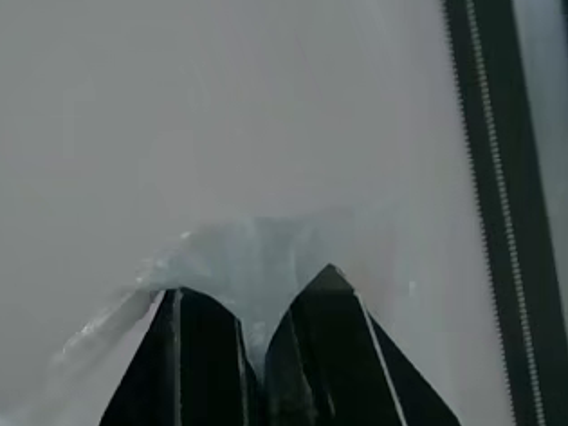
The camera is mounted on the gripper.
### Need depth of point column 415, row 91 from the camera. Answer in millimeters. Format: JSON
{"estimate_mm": 834}

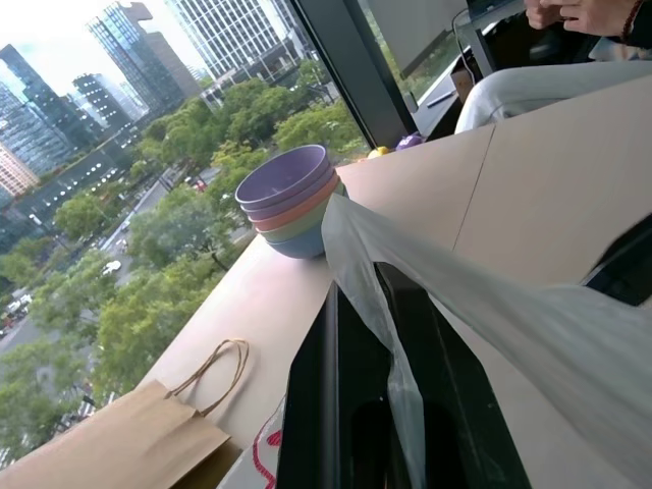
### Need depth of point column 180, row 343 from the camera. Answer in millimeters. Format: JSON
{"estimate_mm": 565}

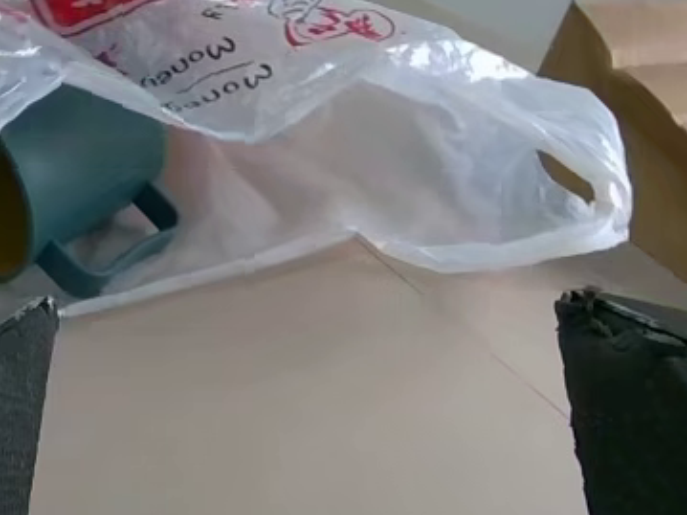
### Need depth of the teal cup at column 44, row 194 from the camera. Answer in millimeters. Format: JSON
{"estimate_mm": 274}

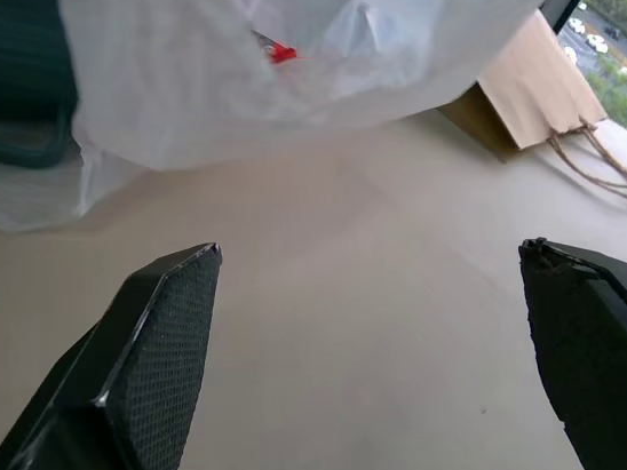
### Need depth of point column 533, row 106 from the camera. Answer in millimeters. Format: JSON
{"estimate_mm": 393}

